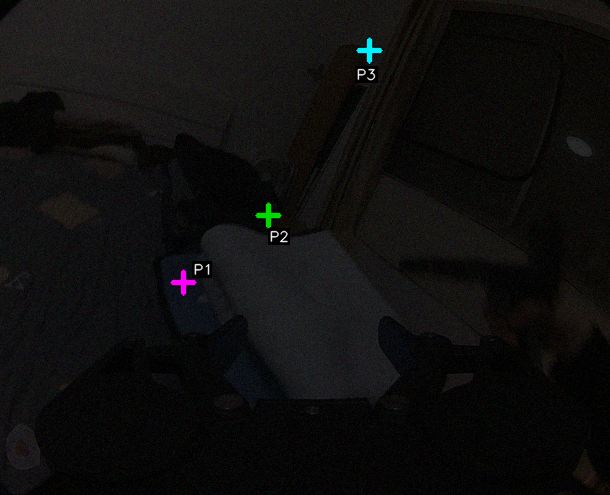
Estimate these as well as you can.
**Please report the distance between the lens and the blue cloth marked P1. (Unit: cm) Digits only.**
38.9

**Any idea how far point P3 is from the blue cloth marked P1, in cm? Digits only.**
201.6

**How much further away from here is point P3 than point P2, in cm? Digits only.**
85.8

